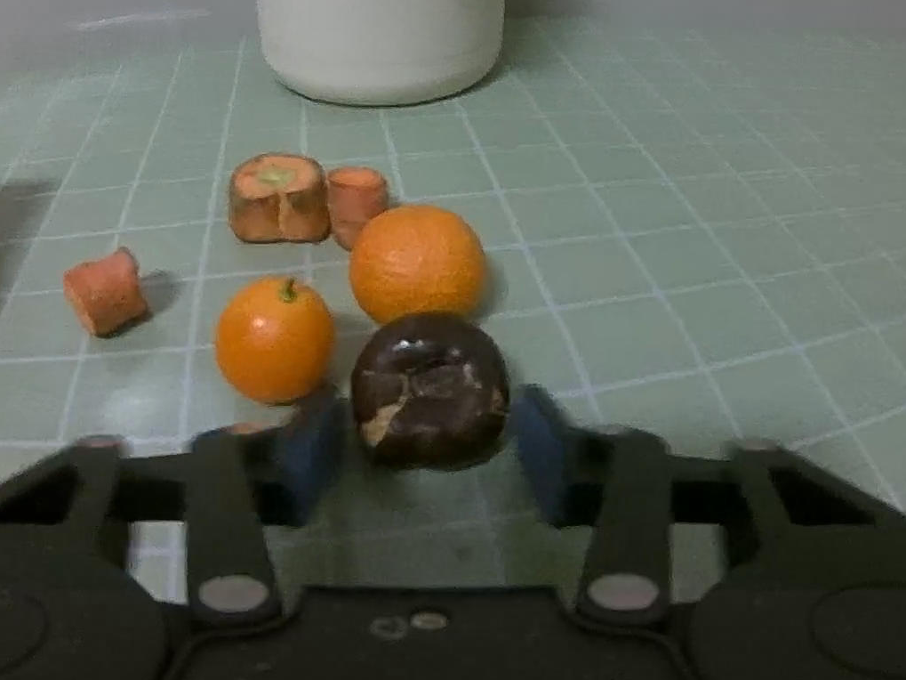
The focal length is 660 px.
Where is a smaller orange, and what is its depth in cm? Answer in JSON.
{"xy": [275, 338], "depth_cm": 15.7}
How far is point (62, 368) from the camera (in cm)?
18.0
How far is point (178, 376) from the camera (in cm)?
18.0
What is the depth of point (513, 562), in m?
0.137
